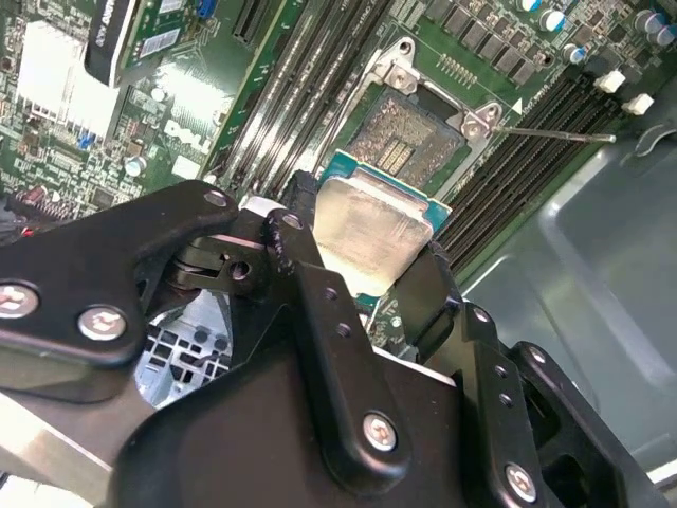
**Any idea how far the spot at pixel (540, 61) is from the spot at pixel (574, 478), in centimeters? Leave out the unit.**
18.3

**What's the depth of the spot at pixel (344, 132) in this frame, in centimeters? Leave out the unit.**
22.0

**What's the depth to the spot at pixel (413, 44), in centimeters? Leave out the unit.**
19.5

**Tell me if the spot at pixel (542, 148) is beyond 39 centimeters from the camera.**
No

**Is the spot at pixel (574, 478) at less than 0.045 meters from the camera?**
No

